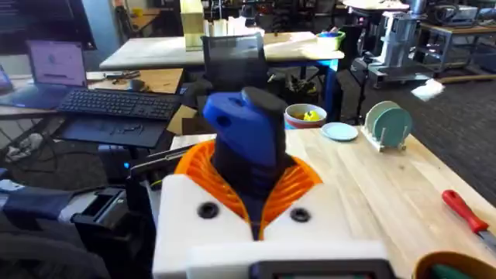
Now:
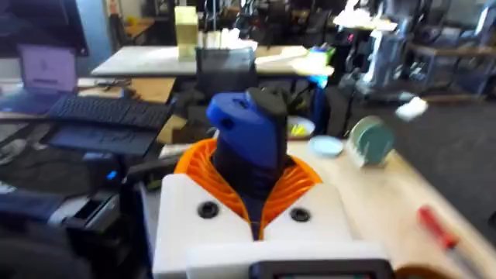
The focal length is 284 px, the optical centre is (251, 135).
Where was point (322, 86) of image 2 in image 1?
[333, 70]
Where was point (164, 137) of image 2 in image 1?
[174, 127]
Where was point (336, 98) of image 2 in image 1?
[349, 80]
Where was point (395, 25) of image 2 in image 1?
[407, 6]
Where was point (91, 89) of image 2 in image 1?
[100, 82]
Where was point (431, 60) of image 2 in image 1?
[447, 39]
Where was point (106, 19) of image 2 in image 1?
[112, 12]
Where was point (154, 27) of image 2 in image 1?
[160, 17]
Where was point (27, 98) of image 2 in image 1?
[38, 93]
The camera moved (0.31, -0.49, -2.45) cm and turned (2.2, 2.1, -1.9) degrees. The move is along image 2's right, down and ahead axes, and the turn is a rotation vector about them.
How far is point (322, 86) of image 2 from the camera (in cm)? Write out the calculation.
Same point in image 1: (333, 70)
Lens distortion: small
With the camera's turn undone = (333, 70) rotated by (-2.2, -2.1, 1.9) degrees = (323, 84)
Shift in y = 84 − 86 = -2 px, too small to triangulate
Depth by eye ≈ 242.1 cm
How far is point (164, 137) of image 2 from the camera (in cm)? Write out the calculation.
Same point in image 1: (174, 127)
Lens distortion: small
With the camera's turn undone = (174, 127) rotated by (-2.2, -2.1, 1.9) degrees = (163, 135)
Shift in y = 135 − 137 = -2 px, too small to triangulate
Depth by eye ≈ 111.8 cm
